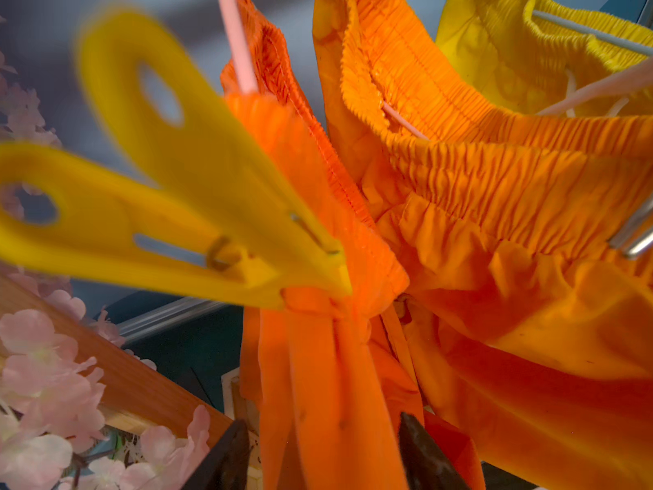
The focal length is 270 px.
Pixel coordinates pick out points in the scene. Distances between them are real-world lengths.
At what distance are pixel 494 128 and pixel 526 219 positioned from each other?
0.07 m

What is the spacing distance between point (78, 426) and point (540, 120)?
0.861 feet

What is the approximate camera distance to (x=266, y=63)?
14.5cm

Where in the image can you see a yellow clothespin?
[191, 238]

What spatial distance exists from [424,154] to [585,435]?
0.17m

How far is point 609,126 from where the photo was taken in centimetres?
11.4

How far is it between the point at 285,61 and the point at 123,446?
246 mm

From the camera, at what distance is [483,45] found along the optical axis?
0.854ft

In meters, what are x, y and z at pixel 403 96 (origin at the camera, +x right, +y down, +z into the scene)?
(0.052, -0.094, 0.195)

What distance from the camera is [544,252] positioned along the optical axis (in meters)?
0.12

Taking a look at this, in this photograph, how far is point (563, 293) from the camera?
11.7 cm

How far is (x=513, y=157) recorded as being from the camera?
0.417 ft

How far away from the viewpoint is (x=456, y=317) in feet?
0.59

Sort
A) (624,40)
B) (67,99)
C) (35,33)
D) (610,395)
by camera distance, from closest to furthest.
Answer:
(610,395)
(624,40)
(35,33)
(67,99)

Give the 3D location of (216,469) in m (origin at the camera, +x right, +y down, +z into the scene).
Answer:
(-0.027, 0.052, 0.064)

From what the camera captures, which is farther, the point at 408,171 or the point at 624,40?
the point at 624,40

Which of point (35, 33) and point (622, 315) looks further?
point (35, 33)

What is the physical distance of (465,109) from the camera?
186 millimetres
